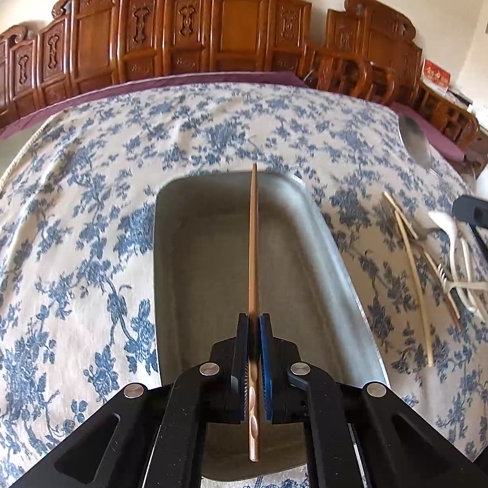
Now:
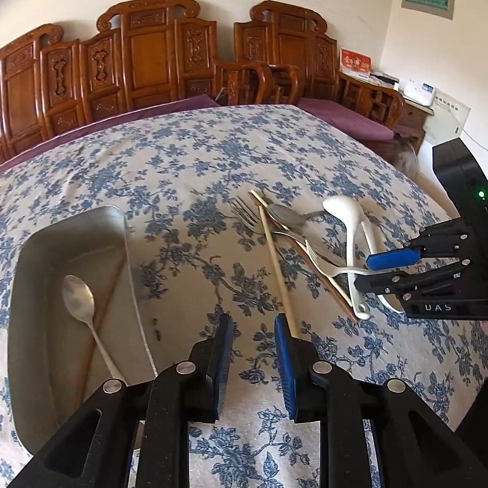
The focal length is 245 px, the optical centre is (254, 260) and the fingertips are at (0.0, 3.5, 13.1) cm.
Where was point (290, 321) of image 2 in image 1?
[425, 322]
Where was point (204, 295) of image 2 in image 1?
[363, 287]
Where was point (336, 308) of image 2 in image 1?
[449, 317]
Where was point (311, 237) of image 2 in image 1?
[432, 251]
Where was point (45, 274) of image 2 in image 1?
[172, 230]
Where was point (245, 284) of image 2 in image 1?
[393, 282]
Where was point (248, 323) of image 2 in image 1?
[398, 319]
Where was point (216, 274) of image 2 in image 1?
[371, 269]
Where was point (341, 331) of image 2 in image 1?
[451, 337]
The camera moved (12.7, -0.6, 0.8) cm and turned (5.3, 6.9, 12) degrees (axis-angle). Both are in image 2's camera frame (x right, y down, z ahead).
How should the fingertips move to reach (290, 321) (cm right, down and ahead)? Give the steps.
In image 1: (425, 322)
Lens distortion: too large to triangulate
Depth by eye ≈ 20.3 cm
Right of the camera ≈ 3.1 cm
Down from the camera ≈ 5.2 cm
Offset = (right, down, depth) - fingertips = (3.1, 5.2, 20.3) - (0.0, 3.5, 13.1) = (3.1, 1.7, 7.2) cm
Would closing now pinch that exact spot? no
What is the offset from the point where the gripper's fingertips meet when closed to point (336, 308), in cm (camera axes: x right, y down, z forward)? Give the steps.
In image 1: (449, 317)
Lens distortion: too large to triangulate
Depth by eye ≈ 21.7 cm
Right of the camera ≈ 7.7 cm
Down from the camera ≈ 4.5 cm
Offset = (right, down, depth) - fingertips = (7.7, 4.5, 21.7) - (0.0, 3.5, 13.1) = (7.7, 1.0, 8.6) cm
Would closing now pinch that exact spot? no
